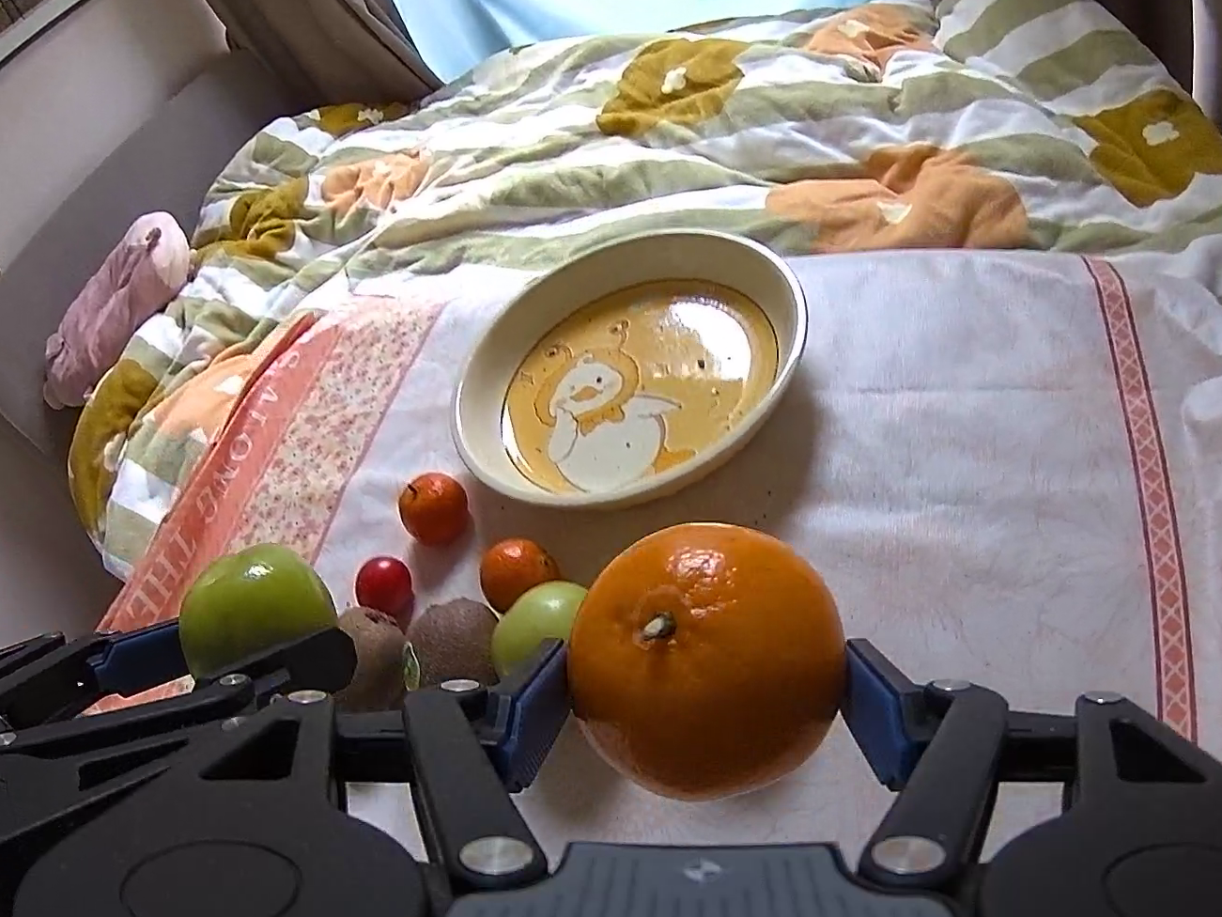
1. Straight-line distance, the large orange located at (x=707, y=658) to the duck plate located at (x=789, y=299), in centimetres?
They're about 27.6 cm apart.
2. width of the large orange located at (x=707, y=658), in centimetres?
Best guess: 5.2 cm.
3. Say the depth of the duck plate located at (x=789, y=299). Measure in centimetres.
35.7 cm, roughly.
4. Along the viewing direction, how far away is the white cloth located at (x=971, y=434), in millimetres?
317 mm or so.
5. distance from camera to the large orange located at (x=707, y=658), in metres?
Estimated at 0.117 m.
